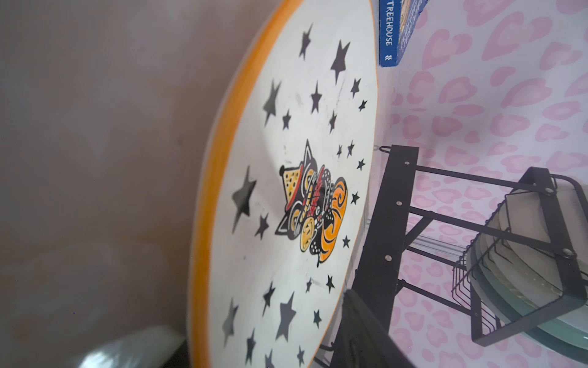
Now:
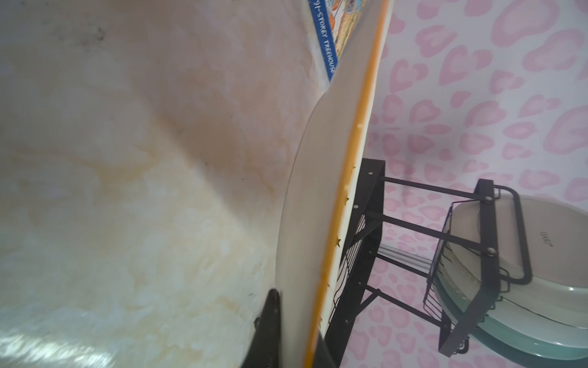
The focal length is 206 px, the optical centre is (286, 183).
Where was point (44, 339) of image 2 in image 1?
out of view
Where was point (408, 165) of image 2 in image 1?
[428, 148]
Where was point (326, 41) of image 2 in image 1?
[389, 3]
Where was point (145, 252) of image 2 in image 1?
hidden
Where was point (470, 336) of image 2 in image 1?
[520, 332]
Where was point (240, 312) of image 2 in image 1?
hidden
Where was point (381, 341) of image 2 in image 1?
[391, 320]
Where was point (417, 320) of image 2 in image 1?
[424, 298]
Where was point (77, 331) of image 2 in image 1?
out of view
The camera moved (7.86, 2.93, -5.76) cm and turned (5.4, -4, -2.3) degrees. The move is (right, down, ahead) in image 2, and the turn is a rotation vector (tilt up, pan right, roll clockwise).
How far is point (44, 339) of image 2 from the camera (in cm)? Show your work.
In image 1: out of view, so can't triangulate
Depth by eye: about 11.7 cm
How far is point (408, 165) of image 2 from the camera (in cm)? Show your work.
In image 1: (428, 148)
Lens distortion: small
Corrected for the turn = (428, 148) rotated by (-5.4, 4, 2.3) degrees = (450, 173)
Shift in x = 450 - 408 = 42 px
Pixels from centre = 450 - 286 = 164 px
Depth = (focal length * move right - pixels from centre * move ahead) / shift = (206 * 7.86 - 164 * (-5.76)) / 42 = (1619.16 - (-944.64)) / 42 = 2563.8 / 42 = 61.0 cm
